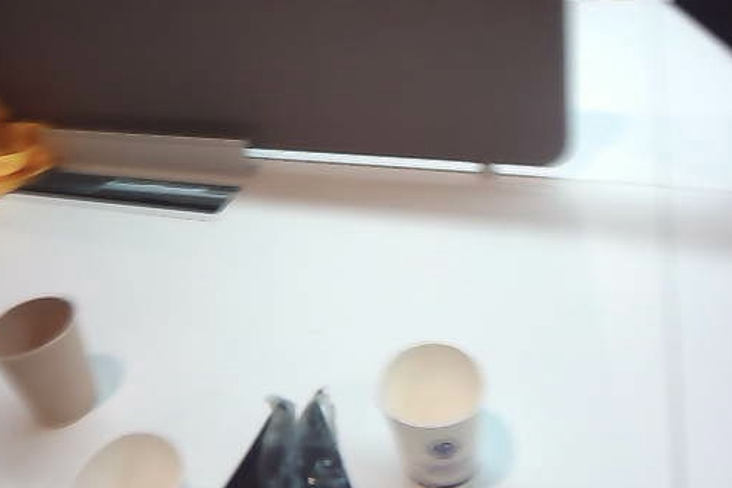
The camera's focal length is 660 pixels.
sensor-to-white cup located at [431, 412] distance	497 mm
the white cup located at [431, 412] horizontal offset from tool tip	54 mm right
